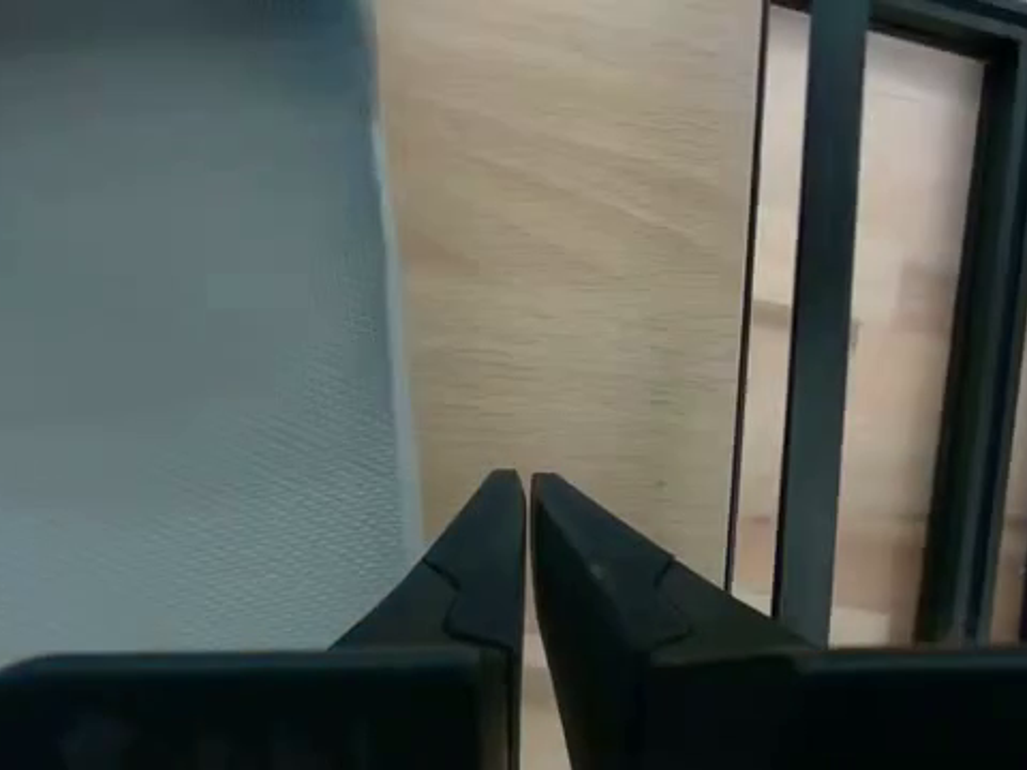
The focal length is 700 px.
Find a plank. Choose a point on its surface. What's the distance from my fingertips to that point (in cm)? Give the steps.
Where the fingertips would meet: pixel (544, 506), depth ~ 10.9 cm
Plank: pixel (587, 214), depth ~ 15.6 cm
Ahead = object depth - fingertip depth = 15.6 - 10.9 = 4.7 cm
Right of the fingertips ~ 1.4 cm
Down from the fingertips ~ -5.7 cm
Distance = sqrt(ahead**2 + right**2 + down**2) = sqrt(4.7**2 + 1.4**2 + (-5.7)**2) = 7.5 cm
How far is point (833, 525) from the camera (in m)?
0.121
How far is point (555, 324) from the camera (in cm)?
15.4
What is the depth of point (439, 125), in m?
0.152
